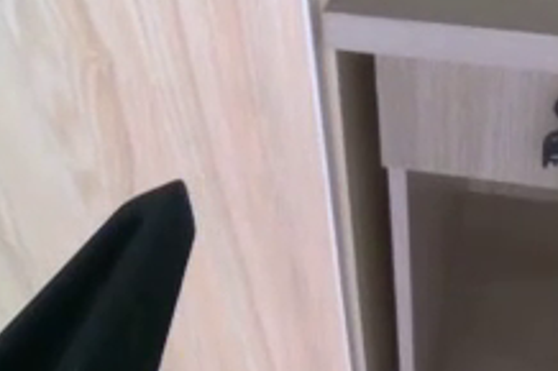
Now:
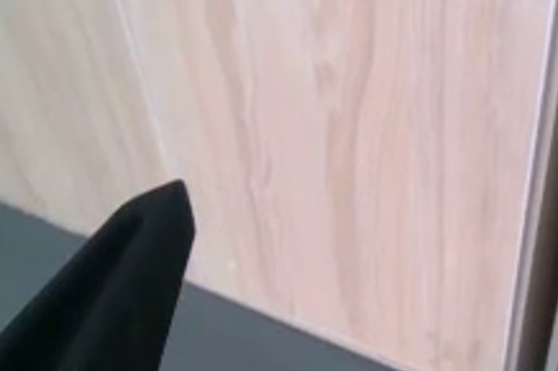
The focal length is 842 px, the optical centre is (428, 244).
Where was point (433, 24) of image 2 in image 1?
[190, 114]
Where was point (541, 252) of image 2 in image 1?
[368, 314]
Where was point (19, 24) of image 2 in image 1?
out of view
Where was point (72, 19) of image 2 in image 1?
out of view
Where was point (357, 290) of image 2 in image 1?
out of view
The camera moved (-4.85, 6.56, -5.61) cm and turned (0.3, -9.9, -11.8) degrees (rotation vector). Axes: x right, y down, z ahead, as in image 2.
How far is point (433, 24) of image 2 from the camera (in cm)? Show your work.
In image 1: (190, 114)
Lens distortion: small
Without the rotation = (190, 114) rotated by (-0.3, 9.9, 11.8) degrees = (370, 92)
Parallax in y = 92 - 24 = 68 px
Pixels from centre = 92 - 244 = -152 px
Depth = (focal length * move down - pixels from centre * move ahead) / parallax = (842 * 6.56 - (-152) * (-5.61)) / 68 = (5523.52 - 852.72) / 68 = 4670.8 / 68 = 68.7 cm
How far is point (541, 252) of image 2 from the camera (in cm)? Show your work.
In image 1: (368, 314)
Lens distortion: small
Without the rotation = (368, 314) rotated by (-0.3, 9.9, 11.8) degrees = (499, 320)
Parallax in y = 320 - 252 = 68 px
Pixels from centre = 320 - 244 = 76 px
Depth = (focal length * move down - pixels from centre * move ahead) / parallax = (842 * 6.56 - 76 * (-5.61)) / 68 = (5523.52 - (-426.36)) / 68 = 5949.88 / 68 = 87.5 cm
